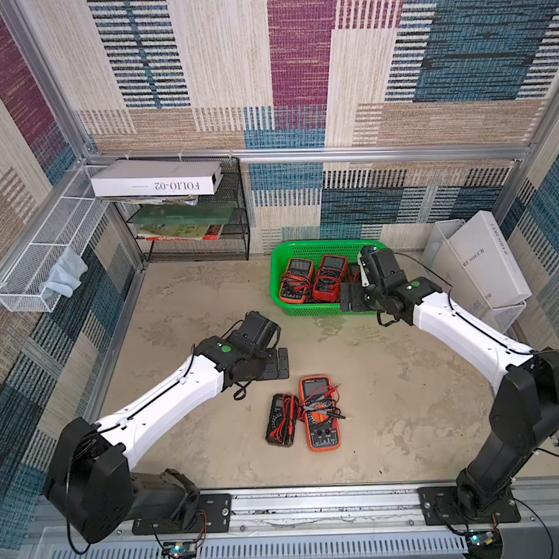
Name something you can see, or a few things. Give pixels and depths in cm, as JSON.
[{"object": "black multimeter with leads", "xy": [285, 408], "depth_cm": 85.4}, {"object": "black wire shelf rack", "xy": [215, 228], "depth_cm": 106.1}, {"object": "books on shelf", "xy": [152, 221], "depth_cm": 94.2}, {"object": "white box in holder", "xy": [480, 249], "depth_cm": 95.9}, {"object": "white folio box", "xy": [140, 176], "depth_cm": 81.6}]
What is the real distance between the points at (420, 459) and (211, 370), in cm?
57.1
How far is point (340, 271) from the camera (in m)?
1.069
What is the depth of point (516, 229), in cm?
105.9
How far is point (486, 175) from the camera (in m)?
1.043
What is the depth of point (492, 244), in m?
0.923
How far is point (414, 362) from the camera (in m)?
0.978
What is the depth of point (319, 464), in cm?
81.9
